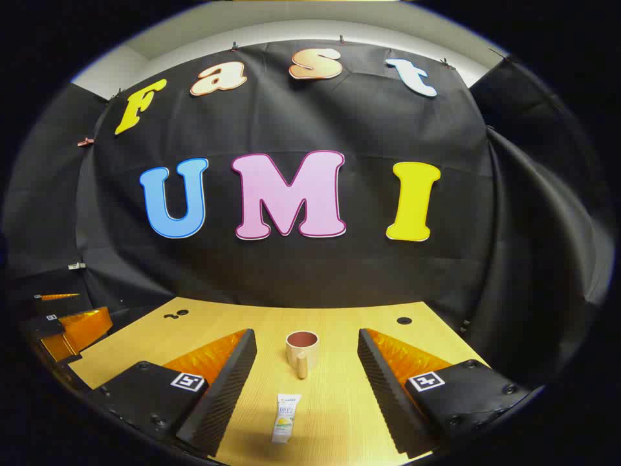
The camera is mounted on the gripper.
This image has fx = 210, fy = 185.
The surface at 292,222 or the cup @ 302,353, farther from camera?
The surface at 292,222.

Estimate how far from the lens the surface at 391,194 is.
629 mm.

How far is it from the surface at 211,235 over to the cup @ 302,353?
519 mm.

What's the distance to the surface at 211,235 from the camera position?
664 mm.

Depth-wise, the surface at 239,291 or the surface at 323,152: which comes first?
The surface at 323,152.

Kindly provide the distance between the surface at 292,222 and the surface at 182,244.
434 mm.

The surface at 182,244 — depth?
676 mm.

